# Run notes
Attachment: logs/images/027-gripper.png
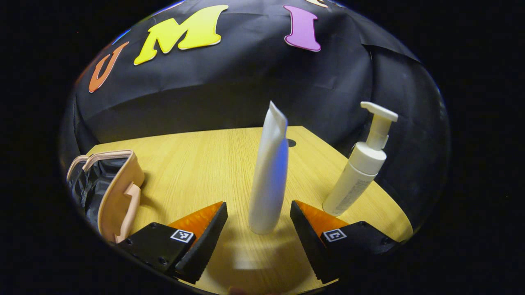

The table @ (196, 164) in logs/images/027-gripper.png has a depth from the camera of 27 centimeters.
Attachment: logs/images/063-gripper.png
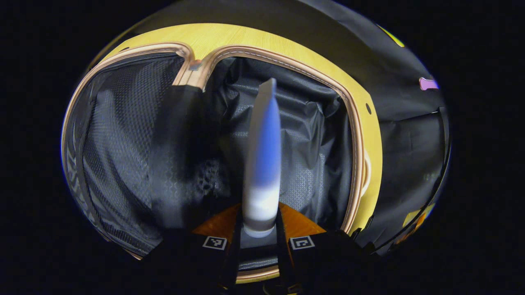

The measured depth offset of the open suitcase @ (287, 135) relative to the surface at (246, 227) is 8 centimeters.
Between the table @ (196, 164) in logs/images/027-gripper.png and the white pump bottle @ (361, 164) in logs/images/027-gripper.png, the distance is 30 centimeters.
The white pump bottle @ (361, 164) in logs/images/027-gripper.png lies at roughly 11 centimeters from the camera.
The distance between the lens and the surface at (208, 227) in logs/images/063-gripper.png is 8 centimeters.
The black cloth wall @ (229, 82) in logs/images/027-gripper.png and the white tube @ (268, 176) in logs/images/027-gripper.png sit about 37 centimeters from each other.
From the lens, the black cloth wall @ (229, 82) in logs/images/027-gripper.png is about 34 centimeters away.
